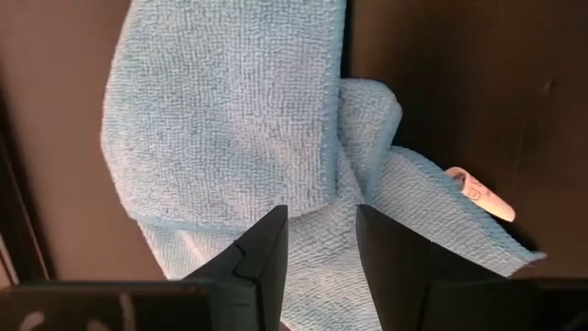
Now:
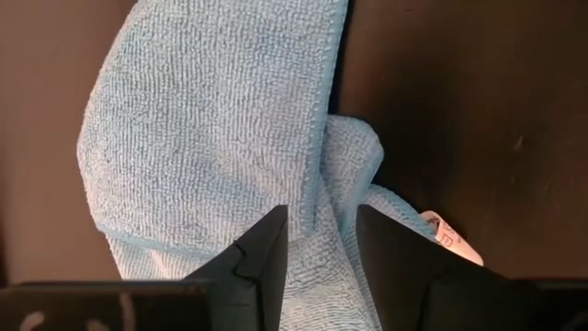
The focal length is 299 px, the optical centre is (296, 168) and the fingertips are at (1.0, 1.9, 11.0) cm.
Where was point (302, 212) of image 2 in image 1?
[323, 180]
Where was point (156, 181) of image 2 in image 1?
[178, 164]
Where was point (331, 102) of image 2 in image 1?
[342, 66]
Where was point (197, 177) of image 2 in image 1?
[217, 156]
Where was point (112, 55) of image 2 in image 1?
[122, 44]
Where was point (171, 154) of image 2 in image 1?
[189, 135]
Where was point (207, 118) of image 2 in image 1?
[220, 95]
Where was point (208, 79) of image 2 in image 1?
[216, 56]
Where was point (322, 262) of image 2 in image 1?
[349, 227]
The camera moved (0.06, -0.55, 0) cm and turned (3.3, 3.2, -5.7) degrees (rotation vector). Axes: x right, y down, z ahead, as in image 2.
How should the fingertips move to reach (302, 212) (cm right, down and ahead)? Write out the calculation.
In image 1: (323, 180)
Lens distortion: small
Corrected for the turn = (323, 180) rotated by (-3.3, -3.2, 5.7) degrees = (304, 199)
Disparity in y = 199 - 212 = -13 px
Pixels from centre = 199 - 168 = 31 px
Depth = (focal length × move down - pixels from centre × move ahead) / disparity = (299 × (-0.55) - 31 × 0) / (-13) = (-164.45 - 0) / (-13) = -164.45 / (-13) = 12.6 cm
Right of the camera = (x - centre x) × depth / focal length = (302 - 296) × 12.6 / 299 = 0.3 cm
Down from the camera = (y - centre y) × depth / focal length = (212 - 168) × 12.6 / 299 = 1.9 cm
Offset = (right, down, depth) - fingertips = (0.3, 1.9, 12.6) - (1.0, 1.9, 11.0) = (-0.7, 0.0, 1.6) cm
Between the fingers? no
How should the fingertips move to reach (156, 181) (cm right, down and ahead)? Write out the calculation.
In image 1: (178, 164)
Lens distortion: small
Corrected for the turn = (178, 164) rotated by (-3.3, -3.2, 5.7) degrees = (158, 168)
Disparity in y = 168 - 181 = -13 px
Pixels from centre = 168 - 168 = 0 px
Depth = (focal length × move down - pixels from centre × move ahead) / disparity = (299 × (-0.55) - 0 × 0) / (-13) = (-164.45 - 0) / (-13) = -164.45 / (-13) = 12.6 cm
Right of the camera = (x - centre x) × depth / focal length = (156 - 296) × 12.6 / 299 = -5.9 cm
Down from the camera = (y - centre y) × depth / focal length = (181 - 168) × 12.6 / 299 = 0.5 cm
Offset = (right, down, depth) - fingertips = (-5.9, 0.5, 12.6) - (1.0, 1.9, 11.0) = (-6.9, -1.4, 1.6) cm
Between the fingers? no
